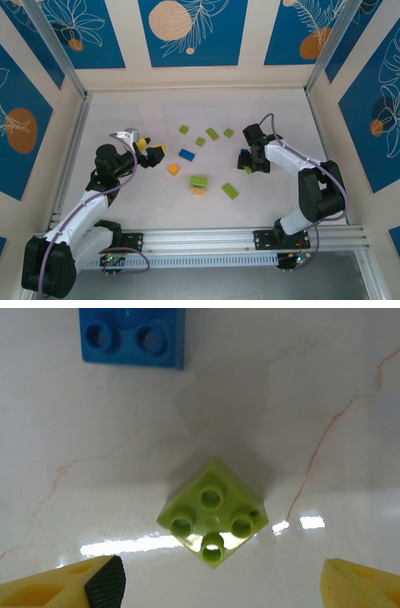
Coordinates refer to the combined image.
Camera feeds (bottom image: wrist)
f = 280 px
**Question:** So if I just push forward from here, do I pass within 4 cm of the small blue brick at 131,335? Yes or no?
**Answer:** no

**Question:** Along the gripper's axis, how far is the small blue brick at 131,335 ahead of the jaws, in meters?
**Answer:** 0.029 m

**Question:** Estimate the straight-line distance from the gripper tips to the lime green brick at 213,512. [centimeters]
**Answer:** 2.1 cm

